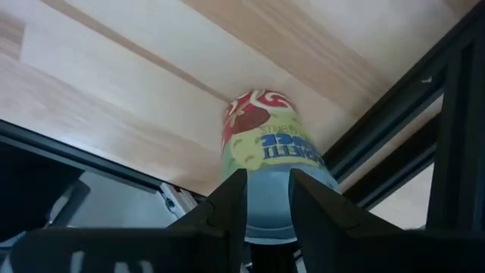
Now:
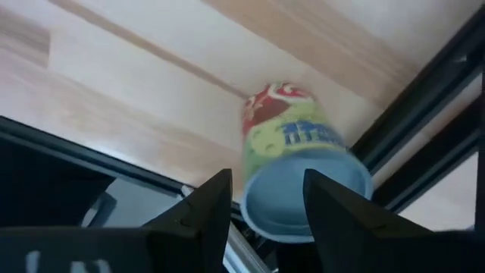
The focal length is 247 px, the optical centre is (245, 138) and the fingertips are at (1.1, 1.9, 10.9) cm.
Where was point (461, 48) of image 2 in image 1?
[427, 69]
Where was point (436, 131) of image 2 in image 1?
[403, 141]
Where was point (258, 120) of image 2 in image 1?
[239, 128]
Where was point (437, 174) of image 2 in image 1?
[399, 180]
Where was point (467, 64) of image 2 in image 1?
[432, 85]
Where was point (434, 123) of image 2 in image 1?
[401, 135]
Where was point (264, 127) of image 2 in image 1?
[245, 137]
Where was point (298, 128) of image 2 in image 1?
[277, 141]
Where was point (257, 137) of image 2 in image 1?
[238, 147]
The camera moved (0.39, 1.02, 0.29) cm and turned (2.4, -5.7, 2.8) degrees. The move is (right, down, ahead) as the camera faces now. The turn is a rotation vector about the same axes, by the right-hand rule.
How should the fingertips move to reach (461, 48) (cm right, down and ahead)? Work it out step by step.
Match in image 1: (427, 69)
Lens distortion: small
Corrected for the turn = (427, 69) rotated by (-2.4, 5.7, -2.8) degrees = (462, 65)
Disparity in y = 65 - 48 = 17 px
Pixels from centre = 65 - 138 = -73 px
Depth = (focal length · move down - pixels from centre · move ahead) / disparity = (247 · 1.02 - (-73) · 0.29) / 17 = (251.94 - (-21.17)) / 17 = 273.11 / 17 = 16.1 cm
Right of the camera ≈ 14.2 cm
Down from the camera ≈ -6.0 cm
From the fingertips = (right, down, depth) - fingertips = (14.2, -6.0, 16.1) - (1.1, 1.9, 10.9) = (13.1, -7.9, 5.2) cm
Would closing now pinch that exact spot? no
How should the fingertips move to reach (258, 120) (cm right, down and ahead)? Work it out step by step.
Match in image 1: (239, 128)
Lens distortion: small
Corrected for the turn = (239, 128) rotated by (-2.4, 5.7, -2.8) degrees = (263, 138)
Disparity in y = 138 - 120 = 18 px
Pixels from centre = 138 - 138 = 0 px
Depth = (focal length · move down - pixels from centre · move ahead) / disparity = (247 · 1.02 - 0 · 0.29) / 18 = (251.94 - 0) / 18 = 251.94 / 18 = 14.0 cm
Right of the camera = (x - centre x) · depth / focal length = (258 - 245) · 14.0 / 247 = 0.7 cm
Down from the camera = (y - centre y) · depth / focal length = (120 - 138) · 14.0 / 247 = -1.0 cm
From the fingertips = (right, down, depth) - fingertips = (0.7, -1.0, 14.0) - (1.1, 1.9, 10.9) = (-0.4, -2.9, 3.1) cm
Would closing now pinch that exact spot? no
